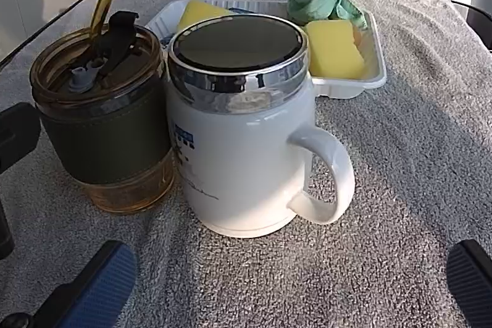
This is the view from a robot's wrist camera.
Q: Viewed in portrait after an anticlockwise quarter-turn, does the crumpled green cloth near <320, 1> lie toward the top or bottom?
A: Top.
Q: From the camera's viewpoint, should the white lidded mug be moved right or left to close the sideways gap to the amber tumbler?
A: Left.
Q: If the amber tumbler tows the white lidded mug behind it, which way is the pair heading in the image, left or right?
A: Left.
